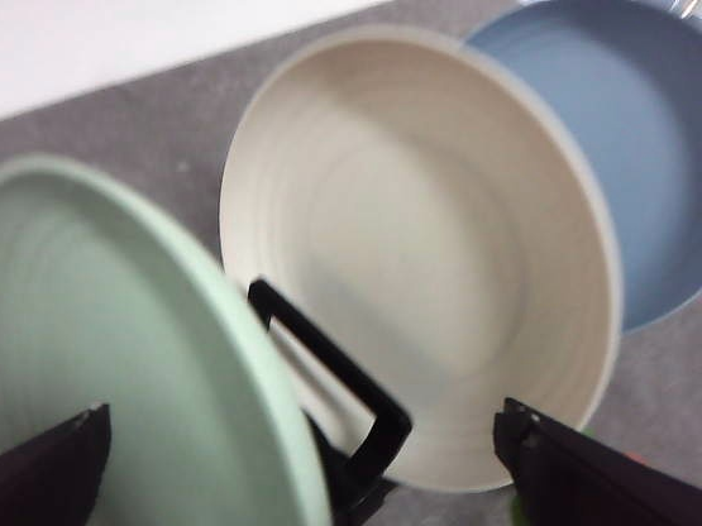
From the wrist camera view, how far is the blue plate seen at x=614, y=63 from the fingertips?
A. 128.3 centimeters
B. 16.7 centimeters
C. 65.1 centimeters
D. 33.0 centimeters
D
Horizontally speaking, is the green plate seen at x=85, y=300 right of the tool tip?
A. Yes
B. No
B
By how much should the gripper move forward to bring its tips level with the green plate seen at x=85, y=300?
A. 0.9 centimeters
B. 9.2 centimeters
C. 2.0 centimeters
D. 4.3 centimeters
B
